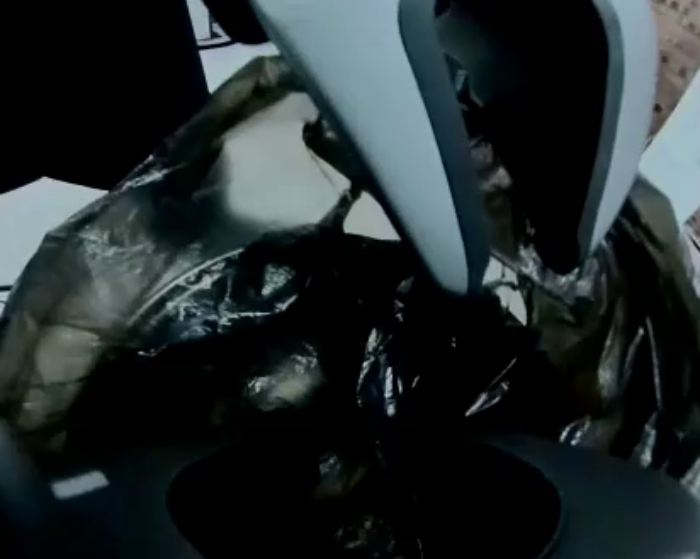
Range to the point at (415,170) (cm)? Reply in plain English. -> In this image, the depth of the point at (415,170) is roughly 5.4 centimetres.
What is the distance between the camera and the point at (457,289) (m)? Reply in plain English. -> The point at (457,289) sits 0.078 metres from the camera.
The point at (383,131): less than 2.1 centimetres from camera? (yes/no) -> no
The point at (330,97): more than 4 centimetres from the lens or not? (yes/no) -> yes
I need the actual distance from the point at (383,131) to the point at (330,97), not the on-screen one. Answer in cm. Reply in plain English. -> Measured in 3D, the distance from the point at (383,131) to the point at (330,97) is 1.4 centimetres.
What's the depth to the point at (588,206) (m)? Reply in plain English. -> The depth of the point at (588,206) is 0.055 metres.
